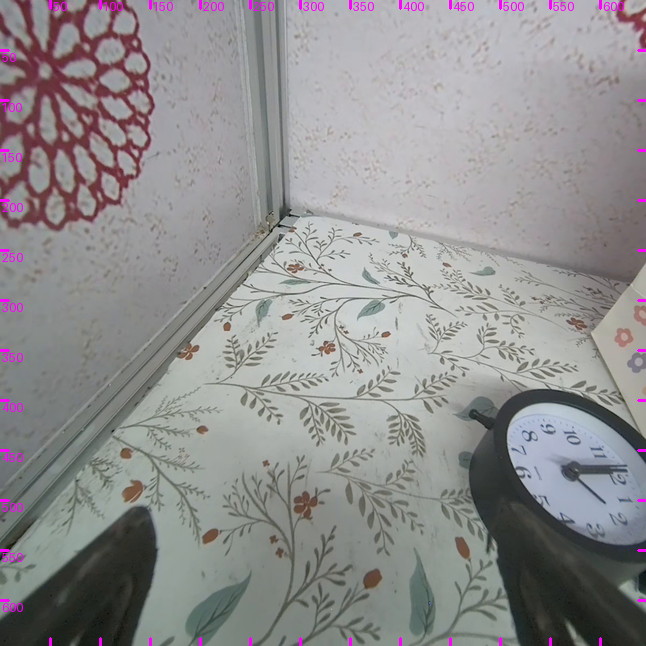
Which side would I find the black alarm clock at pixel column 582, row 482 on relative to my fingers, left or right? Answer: right
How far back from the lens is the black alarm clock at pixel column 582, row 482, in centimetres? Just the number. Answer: 18.1
